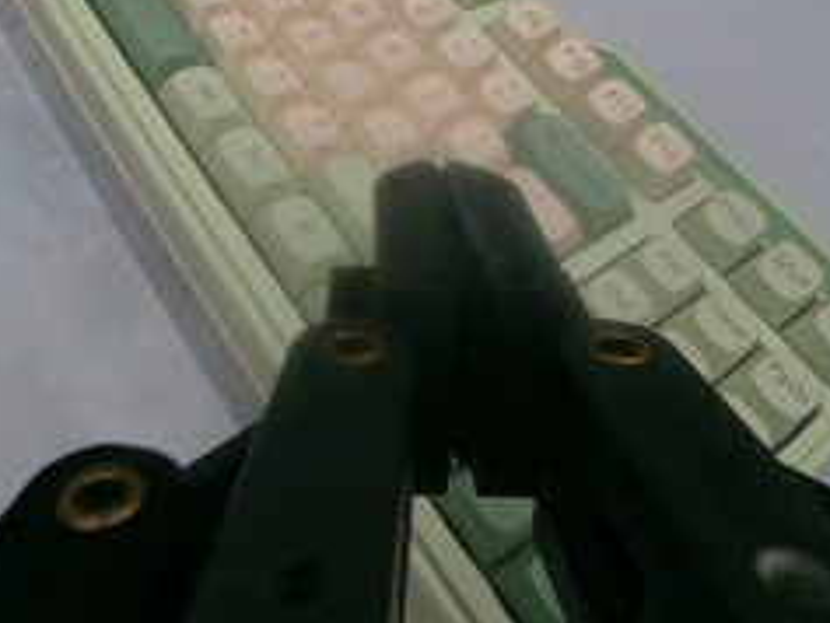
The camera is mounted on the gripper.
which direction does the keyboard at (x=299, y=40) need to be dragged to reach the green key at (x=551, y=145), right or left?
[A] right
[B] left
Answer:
A
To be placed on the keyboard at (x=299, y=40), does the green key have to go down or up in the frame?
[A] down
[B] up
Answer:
B
